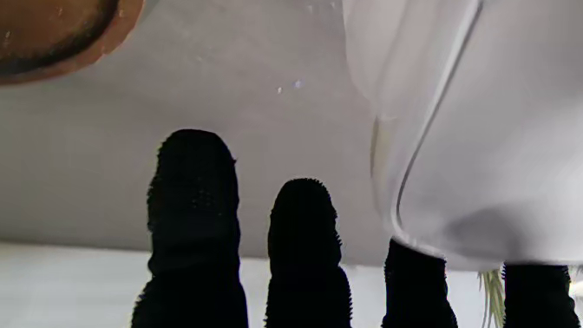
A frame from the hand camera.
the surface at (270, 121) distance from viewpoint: 24.9 centimeters
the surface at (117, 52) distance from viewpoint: 19.6 centimeters
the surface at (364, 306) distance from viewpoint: 60.2 centimeters
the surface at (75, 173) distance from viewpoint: 28.5 centimeters
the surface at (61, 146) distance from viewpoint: 25.7 centimeters
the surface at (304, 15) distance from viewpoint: 17.9 centimeters
